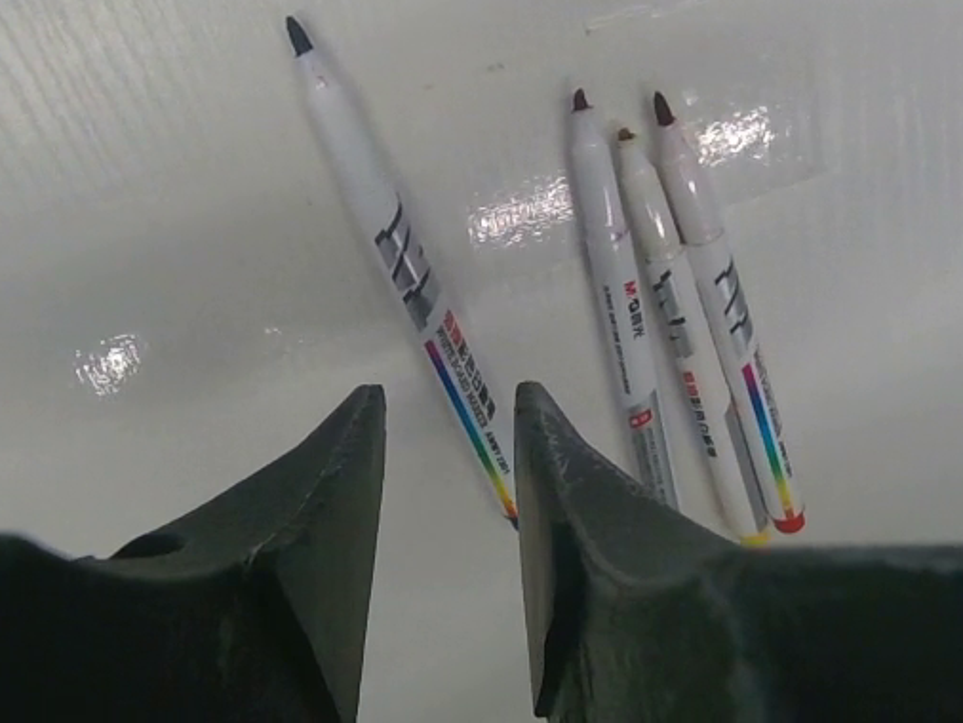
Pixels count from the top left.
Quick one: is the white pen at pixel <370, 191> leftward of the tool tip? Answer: Yes.
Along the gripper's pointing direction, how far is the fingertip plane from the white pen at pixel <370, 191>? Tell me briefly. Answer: Estimated 1.4 inches.
